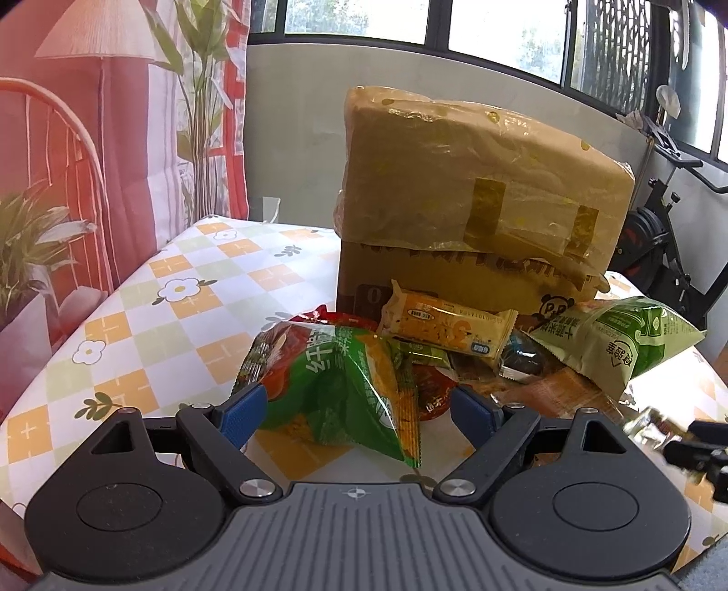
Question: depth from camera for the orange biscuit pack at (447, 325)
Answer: approximately 11.7 in

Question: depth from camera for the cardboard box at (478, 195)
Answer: approximately 10.6 in

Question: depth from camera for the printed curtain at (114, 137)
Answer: approximately 13.1 in

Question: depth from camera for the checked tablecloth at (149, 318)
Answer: approximately 13.0 in

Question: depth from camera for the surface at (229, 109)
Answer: approximately 25.5 in

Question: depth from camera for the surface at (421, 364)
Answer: approximately 12.0 in

